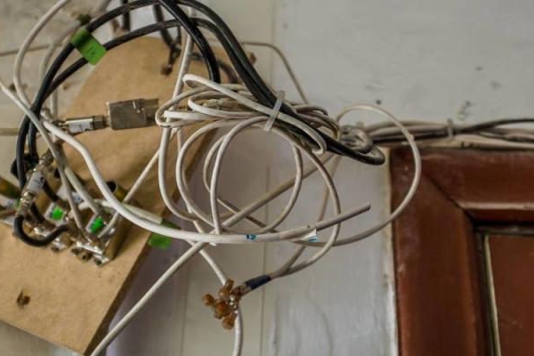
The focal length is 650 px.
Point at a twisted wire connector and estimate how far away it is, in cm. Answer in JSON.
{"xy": [231, 299], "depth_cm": 46.2}
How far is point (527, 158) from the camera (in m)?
0.594
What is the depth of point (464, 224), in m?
0.573
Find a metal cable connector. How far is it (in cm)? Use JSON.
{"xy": [34, 185], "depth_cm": 47.5}
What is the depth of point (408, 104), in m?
0.638
